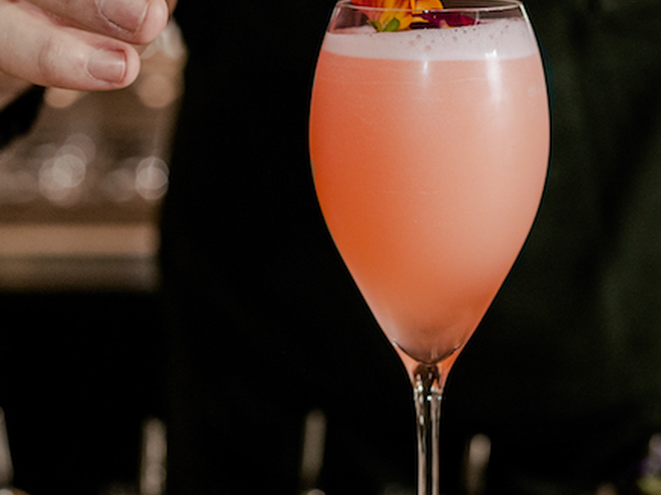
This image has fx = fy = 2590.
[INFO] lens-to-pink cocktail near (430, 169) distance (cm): 80.0
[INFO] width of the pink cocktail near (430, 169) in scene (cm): 7.1
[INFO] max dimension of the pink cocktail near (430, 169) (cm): 10.3
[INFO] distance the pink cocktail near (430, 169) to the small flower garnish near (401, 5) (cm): 5.3
